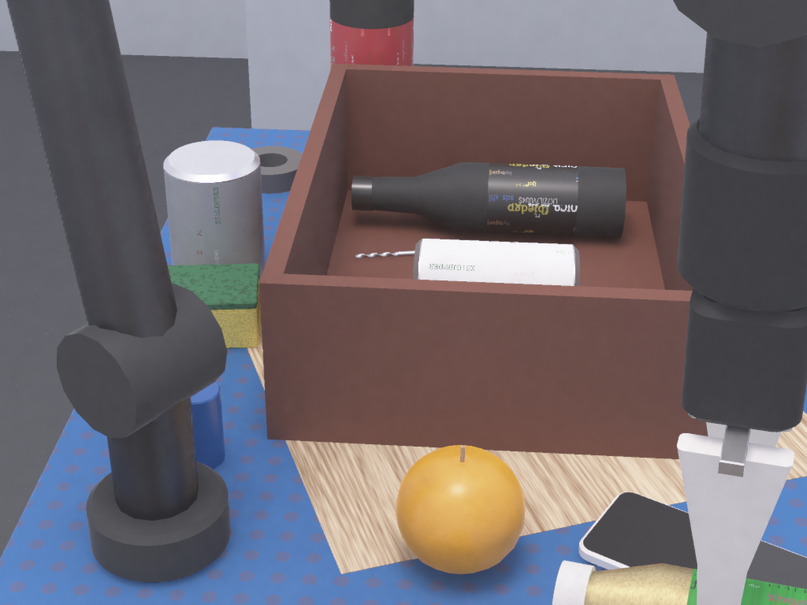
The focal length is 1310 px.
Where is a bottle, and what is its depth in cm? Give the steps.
Position in the image: (505, 198)
Endpoints: (351, 193), (624, 203)
Span in pixels = √((624 − 351)² + (203 − 193)²) = 273 px
Real span ≈ 23.1 cm
Distance = focal length × real span / span in pixels = 1310 × 23.1 / 273 = 110.8 cm
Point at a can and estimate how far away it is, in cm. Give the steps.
Position in the image: (215, 204)
Endpoints: (210, 141), (216, 264)
Span in pixels = √((216 − 210)² + (264 − 141)²) = 123 px
Real span ≈ 9.8 cm
Distance = focal length × real span / span in pixels = 1310 × 9.8 / 123 = 104.4 cm
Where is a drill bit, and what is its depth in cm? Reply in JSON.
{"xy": [386, 254], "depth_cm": 109.8}
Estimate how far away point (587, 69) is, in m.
4.240
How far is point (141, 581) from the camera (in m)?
0.753
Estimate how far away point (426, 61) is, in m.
4.265
